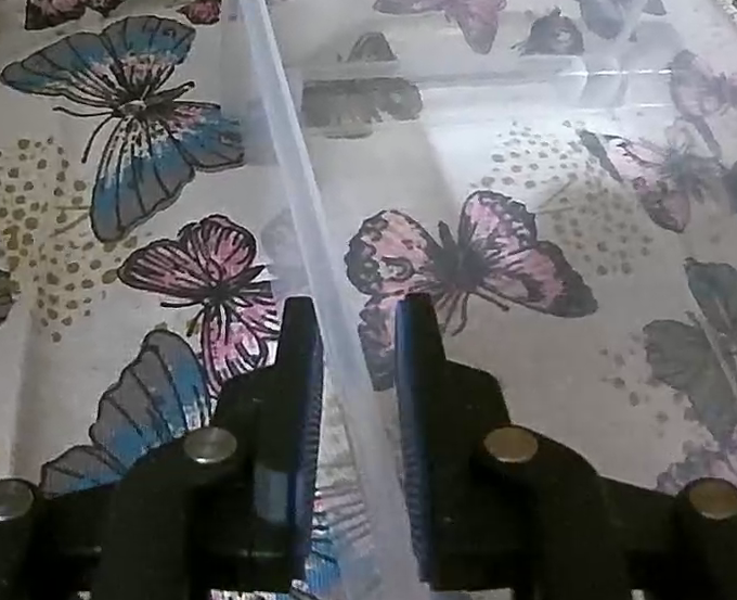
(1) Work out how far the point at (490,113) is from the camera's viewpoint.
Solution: Its depth is about 24.5 cm.
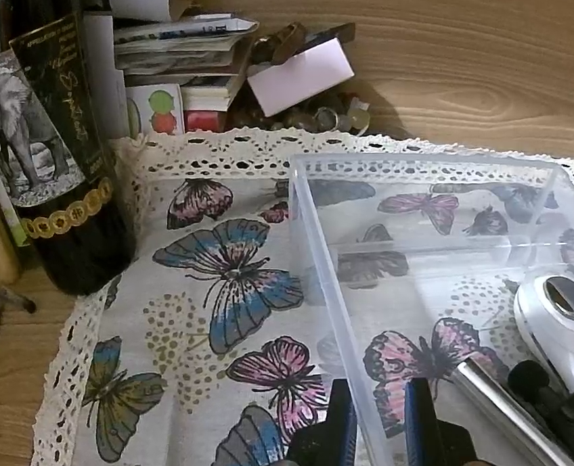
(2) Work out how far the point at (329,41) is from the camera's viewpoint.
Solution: Its depth is about 28.0 cm.
